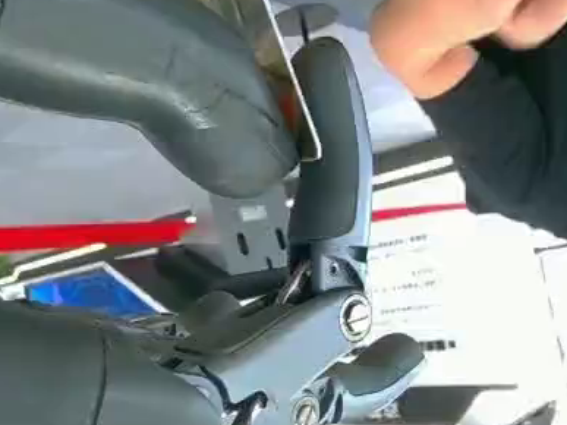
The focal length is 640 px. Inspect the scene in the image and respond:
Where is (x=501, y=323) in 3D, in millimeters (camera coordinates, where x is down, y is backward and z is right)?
(872, -5016, 1728)

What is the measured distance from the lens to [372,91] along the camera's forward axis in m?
3.683

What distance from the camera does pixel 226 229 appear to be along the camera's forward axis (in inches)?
51.35

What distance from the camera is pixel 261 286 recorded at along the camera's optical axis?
128.0 cm

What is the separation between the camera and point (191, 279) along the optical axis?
4.186ft

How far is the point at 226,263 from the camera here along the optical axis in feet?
4.197

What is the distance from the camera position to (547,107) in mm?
750

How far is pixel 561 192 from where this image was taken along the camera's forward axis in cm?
76.5

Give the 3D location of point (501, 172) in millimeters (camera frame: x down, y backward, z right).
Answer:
(-49, -754, 261)

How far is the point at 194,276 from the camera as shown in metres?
1.298

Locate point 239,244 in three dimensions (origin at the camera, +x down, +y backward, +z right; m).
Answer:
(0.063, -1.303, -0.089)

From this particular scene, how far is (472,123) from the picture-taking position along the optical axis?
27.82 inches
